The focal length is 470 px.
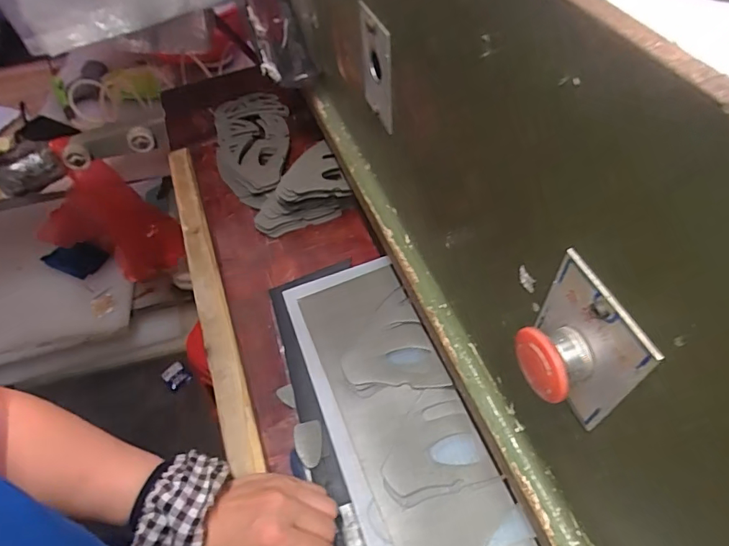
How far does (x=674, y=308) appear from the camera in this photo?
0.17 m

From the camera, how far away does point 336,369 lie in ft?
1.47

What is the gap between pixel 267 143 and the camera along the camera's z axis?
0.69 metres

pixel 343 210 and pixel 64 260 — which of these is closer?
pixel 343 210

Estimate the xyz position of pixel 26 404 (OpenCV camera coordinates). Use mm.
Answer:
(-265, 103, 369)

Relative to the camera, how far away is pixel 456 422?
411mm

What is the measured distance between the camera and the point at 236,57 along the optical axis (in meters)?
1.16

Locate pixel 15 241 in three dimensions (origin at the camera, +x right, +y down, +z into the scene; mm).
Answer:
(-989, -89, 1333)

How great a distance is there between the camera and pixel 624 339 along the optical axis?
203 mm

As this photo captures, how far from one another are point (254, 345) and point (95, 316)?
991mm

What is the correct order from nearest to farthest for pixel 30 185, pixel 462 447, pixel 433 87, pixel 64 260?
1. pixel 433 87
2. pixel 462 447
3. pixel 30 185
4. pixel 64 260

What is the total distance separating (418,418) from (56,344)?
1.29 meters

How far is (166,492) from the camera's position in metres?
0.36

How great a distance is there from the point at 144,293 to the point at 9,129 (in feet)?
1.73

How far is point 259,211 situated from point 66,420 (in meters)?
0.34

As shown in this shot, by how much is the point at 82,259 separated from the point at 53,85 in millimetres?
480

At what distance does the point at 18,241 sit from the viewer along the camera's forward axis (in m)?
1.33

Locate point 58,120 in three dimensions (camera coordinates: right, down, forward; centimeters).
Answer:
(-68.7, -34.2, 105.6)

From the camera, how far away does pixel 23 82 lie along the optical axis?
1137 mm

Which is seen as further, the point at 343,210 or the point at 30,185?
the point at 30,185

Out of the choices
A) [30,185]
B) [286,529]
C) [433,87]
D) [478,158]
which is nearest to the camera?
[478,158]

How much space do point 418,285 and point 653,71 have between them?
30.2 centimetres

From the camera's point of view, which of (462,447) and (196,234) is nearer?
(462,447)
